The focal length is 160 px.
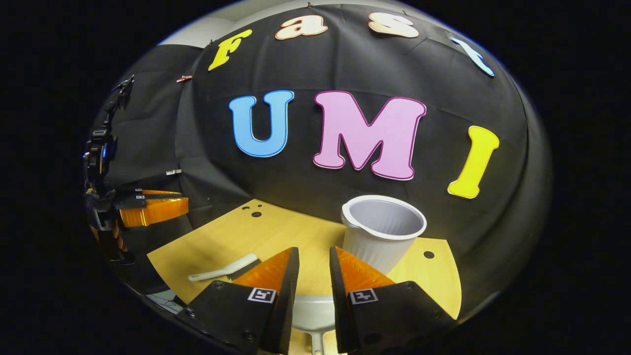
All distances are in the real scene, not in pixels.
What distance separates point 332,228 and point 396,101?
539 millimetres

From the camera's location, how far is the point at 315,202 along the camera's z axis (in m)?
0.621

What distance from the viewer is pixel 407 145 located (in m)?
0.398

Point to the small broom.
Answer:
(224, 270)

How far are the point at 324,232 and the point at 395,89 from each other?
0.584 metres

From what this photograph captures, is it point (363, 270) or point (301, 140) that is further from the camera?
point (301, 140)

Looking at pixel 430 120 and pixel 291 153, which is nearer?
pixel 430 120

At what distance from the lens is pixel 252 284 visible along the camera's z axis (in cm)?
7.1

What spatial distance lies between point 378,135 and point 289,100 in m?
0.308

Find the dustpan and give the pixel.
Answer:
(314, 311)

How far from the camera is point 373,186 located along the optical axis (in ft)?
1.655

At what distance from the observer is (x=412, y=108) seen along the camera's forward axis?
13.40 inches

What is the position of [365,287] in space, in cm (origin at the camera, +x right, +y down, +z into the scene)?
(2.9, 7.1, 7.0)

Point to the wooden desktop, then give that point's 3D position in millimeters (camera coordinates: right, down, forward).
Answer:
(276,232), at (-141, 207, 523)

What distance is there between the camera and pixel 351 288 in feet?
0.232

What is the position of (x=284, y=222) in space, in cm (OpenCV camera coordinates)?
(-12.8, 18.6, 59.8)

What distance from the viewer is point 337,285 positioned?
7.6cm

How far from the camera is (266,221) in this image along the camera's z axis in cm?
58.9

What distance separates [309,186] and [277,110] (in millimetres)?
336

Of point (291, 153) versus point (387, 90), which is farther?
point (291, 153)

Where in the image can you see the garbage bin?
(382, 233)
